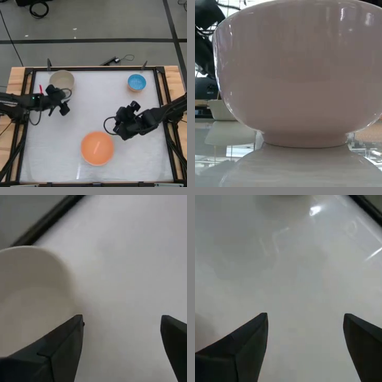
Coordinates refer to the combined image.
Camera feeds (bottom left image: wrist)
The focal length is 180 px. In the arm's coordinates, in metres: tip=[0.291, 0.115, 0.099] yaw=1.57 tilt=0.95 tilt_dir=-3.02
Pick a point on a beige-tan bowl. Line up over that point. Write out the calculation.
Beige-tan bowl: at (1, 303)
Where the gripper would land: (135, 362)
Error right in the picture ≈ -0.189 m
Error up in the picture ≈ 0.087 m
Picture right, in the arm's axes = (cos(yaw), sin(yaw)) = (cos(1.57), sin(1.57)) = (0.001, 1.000)
Picture up, in the arm's axes = (-sin(yaw), cos(yaw)) = (-1.000, 0.001)
Move = error right * picture right + error up * picture up = -0.189 * (0.001, 1.000) + 0.087 * (-1.000, 0.001) = (-0.087, -0.189) m
Target = tip + move = (0.291, 0.115) + (-0.087, -0.189) = (0.204, -0.074) m
Length of the move = sqrt((-0.087)^2 + (-0.189)^2) = 0.208 m
Lined up before moving (within 0.02 m)? 0.208 >= 0.02, so no
